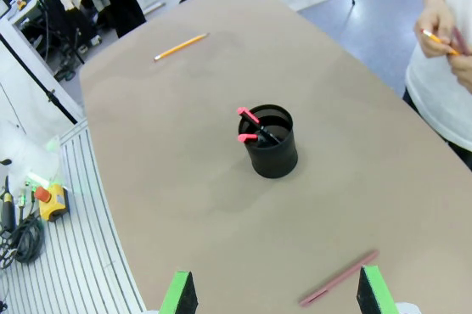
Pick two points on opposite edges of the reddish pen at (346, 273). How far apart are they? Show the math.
True size: about 14.1 cm
Opposite edges: (300, 305), (378, 252)
Apparent size = sqrt((378 - 300)^2 + (305 - 252)^2) = 94 px
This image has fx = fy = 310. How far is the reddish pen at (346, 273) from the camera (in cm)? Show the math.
Depth = focal length * true size / apparent size = 310 * 14.1 / 94 = 46.5 cm
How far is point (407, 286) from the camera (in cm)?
41.7
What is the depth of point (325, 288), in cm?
43.0
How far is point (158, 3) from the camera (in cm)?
246.6
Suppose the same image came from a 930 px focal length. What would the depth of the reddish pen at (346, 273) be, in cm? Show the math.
Depth = focal length * true size / apparent size = 930 * 14.1 / 94 = 139.5 cm
